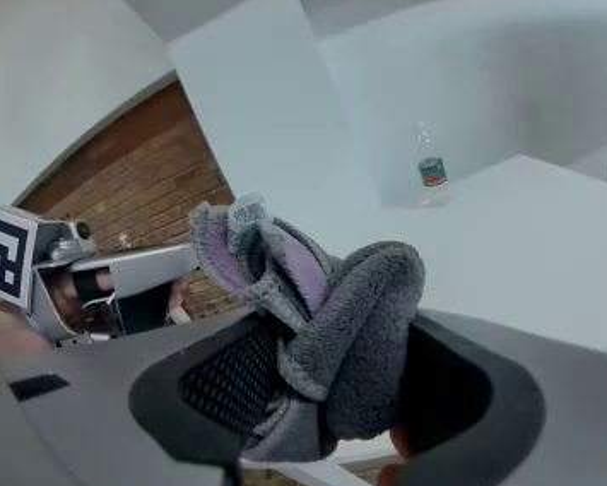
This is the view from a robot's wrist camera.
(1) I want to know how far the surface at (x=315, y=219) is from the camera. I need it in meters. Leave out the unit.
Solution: 0.799
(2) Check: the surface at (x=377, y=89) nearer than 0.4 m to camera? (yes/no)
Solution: no
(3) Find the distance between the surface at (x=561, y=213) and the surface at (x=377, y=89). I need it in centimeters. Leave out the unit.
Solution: 66.2
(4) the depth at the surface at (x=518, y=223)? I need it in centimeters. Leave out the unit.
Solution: 41.6
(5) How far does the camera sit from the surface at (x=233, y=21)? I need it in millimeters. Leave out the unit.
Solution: 538
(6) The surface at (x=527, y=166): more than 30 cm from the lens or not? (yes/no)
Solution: yes
